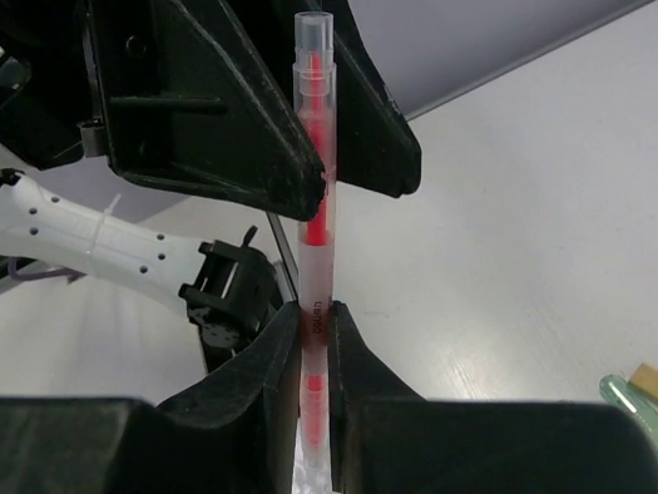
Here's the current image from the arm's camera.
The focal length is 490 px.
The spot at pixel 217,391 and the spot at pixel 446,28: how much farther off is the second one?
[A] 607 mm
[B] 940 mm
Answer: A
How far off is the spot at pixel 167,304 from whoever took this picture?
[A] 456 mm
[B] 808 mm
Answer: A
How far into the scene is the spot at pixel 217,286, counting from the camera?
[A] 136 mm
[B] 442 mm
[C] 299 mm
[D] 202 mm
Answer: B
